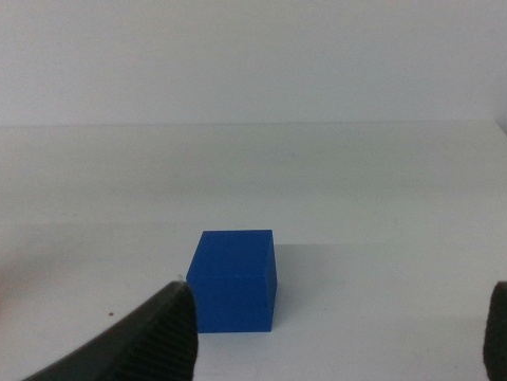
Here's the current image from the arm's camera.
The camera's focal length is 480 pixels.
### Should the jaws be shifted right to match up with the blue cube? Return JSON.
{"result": false}

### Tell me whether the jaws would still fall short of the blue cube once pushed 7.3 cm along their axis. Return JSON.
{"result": true}

